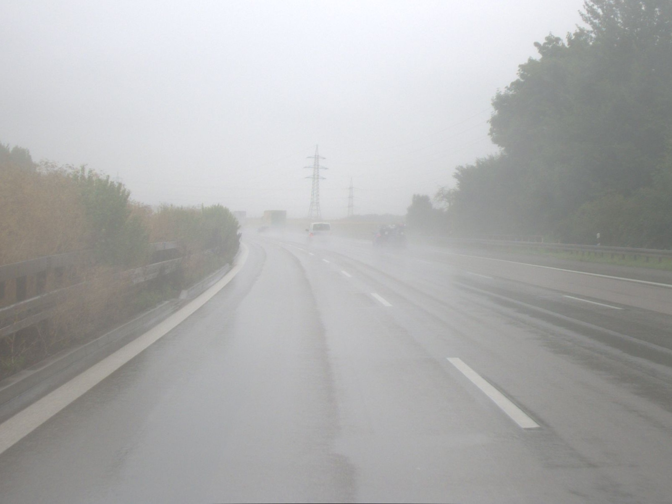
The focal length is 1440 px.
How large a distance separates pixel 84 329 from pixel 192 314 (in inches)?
347

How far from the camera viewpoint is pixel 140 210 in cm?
2377

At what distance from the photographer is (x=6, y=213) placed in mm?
15245

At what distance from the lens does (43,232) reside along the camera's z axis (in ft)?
59.2

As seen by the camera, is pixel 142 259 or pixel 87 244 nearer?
pixel 87 244

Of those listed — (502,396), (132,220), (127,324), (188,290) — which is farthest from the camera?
(188,290)

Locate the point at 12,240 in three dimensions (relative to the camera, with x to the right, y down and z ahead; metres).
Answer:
(-3.66, -0.14, 16.28)

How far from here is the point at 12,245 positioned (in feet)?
52.8

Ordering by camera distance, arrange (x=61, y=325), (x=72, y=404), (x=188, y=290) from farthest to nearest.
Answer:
(x=188, y=290) > (x=61, y=325) > (x=72, y=404)

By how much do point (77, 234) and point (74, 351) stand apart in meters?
7.13

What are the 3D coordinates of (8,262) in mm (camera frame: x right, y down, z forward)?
(-3688, 114, 16179)

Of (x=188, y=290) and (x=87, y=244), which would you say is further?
(x=188, y=290)

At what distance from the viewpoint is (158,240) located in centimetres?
2427

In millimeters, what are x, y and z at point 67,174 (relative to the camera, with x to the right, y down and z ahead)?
(-4191, -1210, 22422)

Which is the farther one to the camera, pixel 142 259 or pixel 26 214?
pixel 142 259

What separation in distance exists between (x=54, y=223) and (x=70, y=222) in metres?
0.53

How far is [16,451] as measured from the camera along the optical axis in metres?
9.74

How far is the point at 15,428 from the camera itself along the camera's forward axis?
35.5 feet

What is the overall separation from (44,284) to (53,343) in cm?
382

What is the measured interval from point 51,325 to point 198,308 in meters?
10.7

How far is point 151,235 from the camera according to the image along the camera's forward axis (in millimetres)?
23926

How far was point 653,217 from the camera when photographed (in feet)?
229

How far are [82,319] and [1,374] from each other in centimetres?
332
